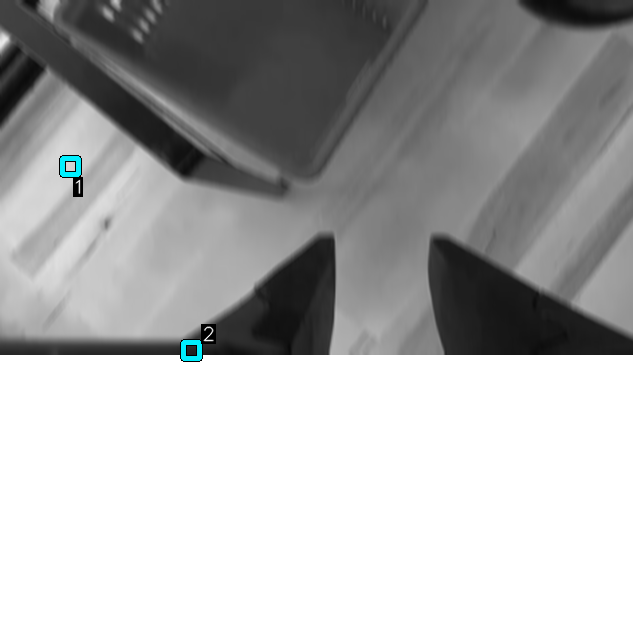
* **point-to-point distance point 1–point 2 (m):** 0.353
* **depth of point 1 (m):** 0.341
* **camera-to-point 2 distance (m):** 0.035
